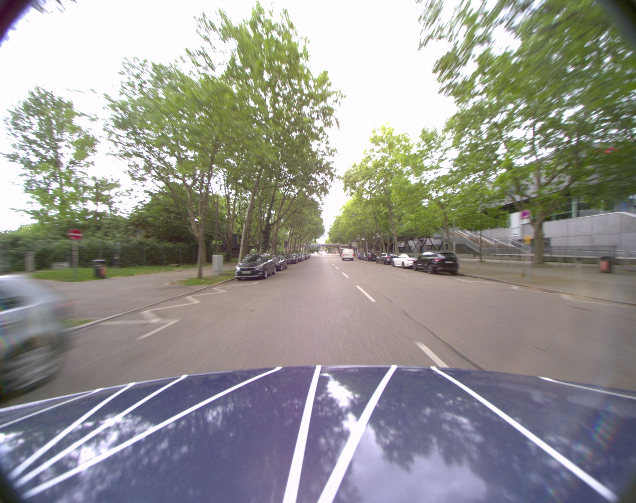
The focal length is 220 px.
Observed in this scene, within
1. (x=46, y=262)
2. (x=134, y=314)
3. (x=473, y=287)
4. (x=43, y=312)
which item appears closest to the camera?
(x=43, y=312)

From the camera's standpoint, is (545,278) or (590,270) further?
(590,270)

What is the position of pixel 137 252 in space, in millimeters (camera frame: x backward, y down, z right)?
(-19090, -128, -15556)

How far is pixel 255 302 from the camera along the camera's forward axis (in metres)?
7.72

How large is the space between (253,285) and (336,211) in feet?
211

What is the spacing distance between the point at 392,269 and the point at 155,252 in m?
21.7

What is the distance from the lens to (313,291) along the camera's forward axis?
9.14m

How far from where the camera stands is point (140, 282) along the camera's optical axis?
1251cm

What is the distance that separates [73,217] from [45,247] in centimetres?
696

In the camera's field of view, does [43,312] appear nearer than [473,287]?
Yes

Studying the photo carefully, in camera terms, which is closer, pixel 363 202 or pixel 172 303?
pixel 172 303

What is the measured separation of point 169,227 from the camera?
29.4 metres

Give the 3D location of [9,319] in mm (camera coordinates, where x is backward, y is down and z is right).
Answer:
(-2633, 769, -3654)

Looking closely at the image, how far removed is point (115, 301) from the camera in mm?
8049

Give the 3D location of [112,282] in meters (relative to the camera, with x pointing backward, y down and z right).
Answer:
(-12.42, 1.55, -11.48)

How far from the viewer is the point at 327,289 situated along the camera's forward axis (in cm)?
920

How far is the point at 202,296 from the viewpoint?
8.75 metres

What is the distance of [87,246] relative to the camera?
636 inches

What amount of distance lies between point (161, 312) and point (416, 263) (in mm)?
16857

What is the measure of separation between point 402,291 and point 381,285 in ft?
4.70

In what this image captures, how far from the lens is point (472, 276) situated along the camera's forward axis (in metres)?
14.2

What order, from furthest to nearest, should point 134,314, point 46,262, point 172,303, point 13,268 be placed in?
point 46,262
point 13,268
point 172,303
point 134,314

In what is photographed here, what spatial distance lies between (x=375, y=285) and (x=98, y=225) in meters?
25.5
